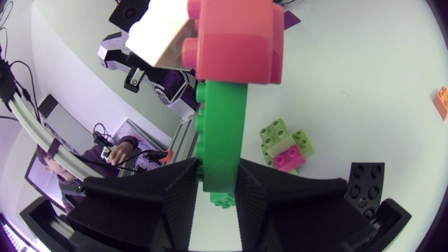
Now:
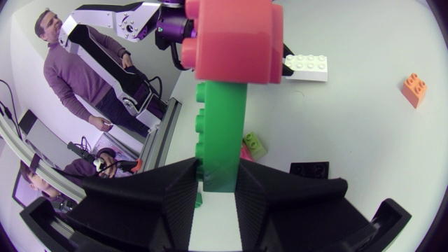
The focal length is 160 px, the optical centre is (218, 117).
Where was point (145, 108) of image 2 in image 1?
[179, 98]
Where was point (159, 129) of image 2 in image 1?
[192, 120]
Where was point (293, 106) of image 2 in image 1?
[340, 107]
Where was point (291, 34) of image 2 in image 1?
[331, 34]
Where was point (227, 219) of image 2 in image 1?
hidden
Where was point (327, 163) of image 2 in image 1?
[383, 164]
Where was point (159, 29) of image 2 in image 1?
hidden
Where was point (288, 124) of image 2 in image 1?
[335, 124]
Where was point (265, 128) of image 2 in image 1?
[313, 126]
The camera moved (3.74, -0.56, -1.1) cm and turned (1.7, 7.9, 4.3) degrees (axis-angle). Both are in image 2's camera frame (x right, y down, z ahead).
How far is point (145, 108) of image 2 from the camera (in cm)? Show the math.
Same point in image 1: (179, 98)
Lens distortion: too large to triangulate
Estimated depth ≈ 38.0 cm
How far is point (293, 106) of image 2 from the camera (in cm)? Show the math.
Same point in image 1: (340, 107)
Lens distortion: too large to triangulate
Estimated depth ≈ 21.0 cm
